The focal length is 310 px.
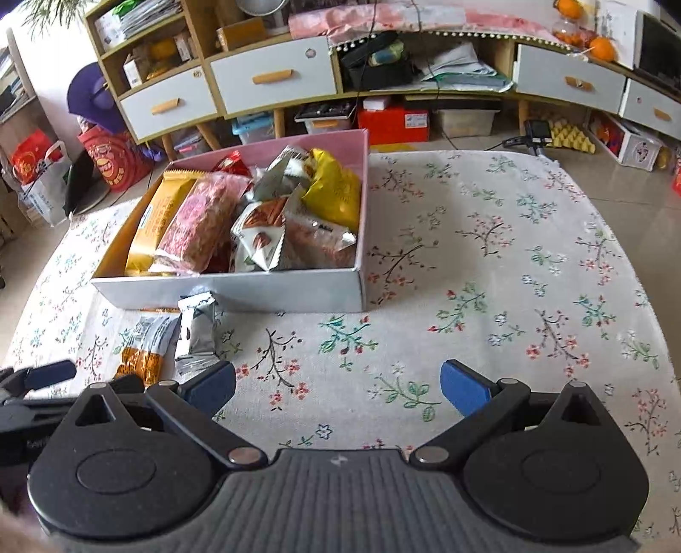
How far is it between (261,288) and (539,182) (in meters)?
0.313

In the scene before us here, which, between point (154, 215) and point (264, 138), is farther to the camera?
point (264, 138)

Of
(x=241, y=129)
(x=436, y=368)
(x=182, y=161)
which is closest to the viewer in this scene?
(x=436, y=368)

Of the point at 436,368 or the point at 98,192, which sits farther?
the point at 98,192

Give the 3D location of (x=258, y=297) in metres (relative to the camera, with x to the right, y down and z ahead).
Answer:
(-0.055, 0.006, 0.217)

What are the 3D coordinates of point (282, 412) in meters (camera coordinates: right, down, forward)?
(-0.034, 0.077, 0.186)

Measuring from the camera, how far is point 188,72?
738 mm

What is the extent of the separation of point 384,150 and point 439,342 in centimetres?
87.7

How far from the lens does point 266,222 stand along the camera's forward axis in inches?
8.23

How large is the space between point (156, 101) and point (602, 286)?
121.0 cm

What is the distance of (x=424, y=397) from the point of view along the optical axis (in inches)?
7.10

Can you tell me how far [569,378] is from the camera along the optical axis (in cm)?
16.6

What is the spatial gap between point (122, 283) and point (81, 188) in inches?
59.63

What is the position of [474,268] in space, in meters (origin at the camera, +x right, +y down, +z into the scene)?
(0.108, -0.016, 0.233)

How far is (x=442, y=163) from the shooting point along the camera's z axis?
1.062 ft

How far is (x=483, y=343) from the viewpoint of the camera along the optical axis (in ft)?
0.640

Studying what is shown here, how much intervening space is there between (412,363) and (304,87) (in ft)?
2.977

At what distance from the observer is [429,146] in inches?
36.16

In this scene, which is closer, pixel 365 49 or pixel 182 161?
pixel 182 161

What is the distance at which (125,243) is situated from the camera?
0.273 metres

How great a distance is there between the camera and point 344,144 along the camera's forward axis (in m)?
0.314

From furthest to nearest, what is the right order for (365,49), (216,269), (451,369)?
(365,49)
(216,269)
(451,369)

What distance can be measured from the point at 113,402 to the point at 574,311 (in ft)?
0.902
